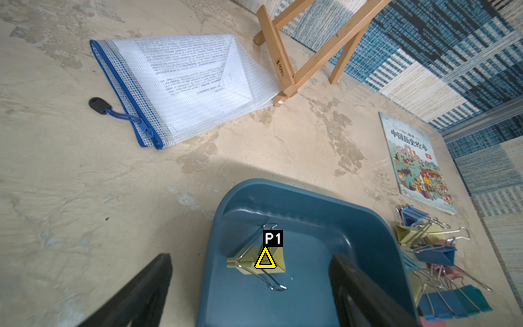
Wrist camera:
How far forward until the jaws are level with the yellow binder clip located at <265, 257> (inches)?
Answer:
2.0 inches
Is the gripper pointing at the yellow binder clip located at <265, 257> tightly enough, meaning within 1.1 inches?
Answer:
nope
